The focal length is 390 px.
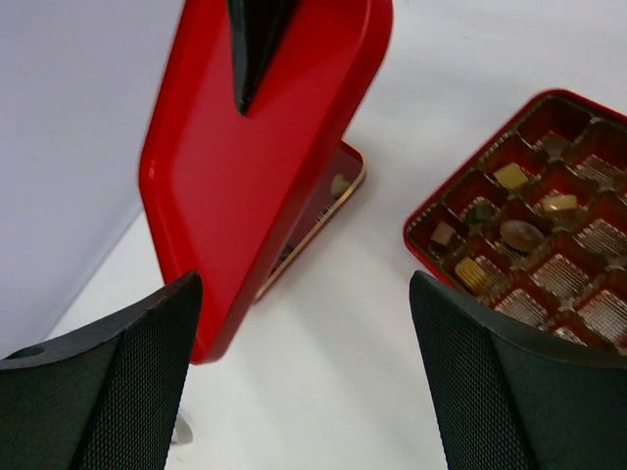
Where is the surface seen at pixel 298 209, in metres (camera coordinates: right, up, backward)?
(-0.006, 0.010, -0.139)

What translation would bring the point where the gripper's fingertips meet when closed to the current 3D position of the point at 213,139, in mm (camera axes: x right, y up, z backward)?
(-55, 74, -71)

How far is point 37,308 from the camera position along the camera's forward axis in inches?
25.63

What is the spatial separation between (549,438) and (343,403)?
12.82 inches

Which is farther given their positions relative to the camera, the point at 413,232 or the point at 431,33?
the point at 431,33

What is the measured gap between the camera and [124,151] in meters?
0.599

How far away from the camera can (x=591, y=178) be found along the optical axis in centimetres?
32.2

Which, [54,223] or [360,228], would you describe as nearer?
[360,228]

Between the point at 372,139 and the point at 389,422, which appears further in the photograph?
the point at 372,139

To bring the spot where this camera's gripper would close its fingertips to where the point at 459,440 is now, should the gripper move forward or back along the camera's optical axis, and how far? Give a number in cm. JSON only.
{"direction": "back", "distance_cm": 4.5}

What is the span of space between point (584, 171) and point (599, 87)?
93 millimetres

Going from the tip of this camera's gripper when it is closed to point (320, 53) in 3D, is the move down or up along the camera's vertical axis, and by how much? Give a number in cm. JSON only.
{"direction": "up", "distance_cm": 8.6}

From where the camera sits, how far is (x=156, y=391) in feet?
0.347

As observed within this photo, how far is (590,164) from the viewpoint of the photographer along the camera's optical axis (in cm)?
32.7

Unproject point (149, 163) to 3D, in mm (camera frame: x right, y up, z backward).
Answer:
(-132, 59, -305)

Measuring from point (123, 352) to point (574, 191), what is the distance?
0.346 metres

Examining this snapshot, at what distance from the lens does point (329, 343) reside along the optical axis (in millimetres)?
396

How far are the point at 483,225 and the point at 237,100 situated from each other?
23.2 centimetres

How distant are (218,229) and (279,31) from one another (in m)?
0.100

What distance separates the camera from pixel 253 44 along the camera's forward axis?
0.162 metres

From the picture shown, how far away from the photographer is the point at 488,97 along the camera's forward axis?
0.405 m

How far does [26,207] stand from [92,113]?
0.169 metres

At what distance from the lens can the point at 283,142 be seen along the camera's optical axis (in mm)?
158

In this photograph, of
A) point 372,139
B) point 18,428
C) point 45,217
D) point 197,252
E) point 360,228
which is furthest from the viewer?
point 45,217

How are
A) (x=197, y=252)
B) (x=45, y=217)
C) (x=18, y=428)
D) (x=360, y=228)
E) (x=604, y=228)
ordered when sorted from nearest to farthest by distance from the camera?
1. (x=18, y=428)
2. (x=197, y=252)
3. (x=604, y=228)
4. (x=360, y=228)
5. (x=45, y=217)

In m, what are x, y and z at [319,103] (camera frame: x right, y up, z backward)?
(0.002, 0.048, -0.139)

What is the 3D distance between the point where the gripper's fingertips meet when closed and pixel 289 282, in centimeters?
30.0
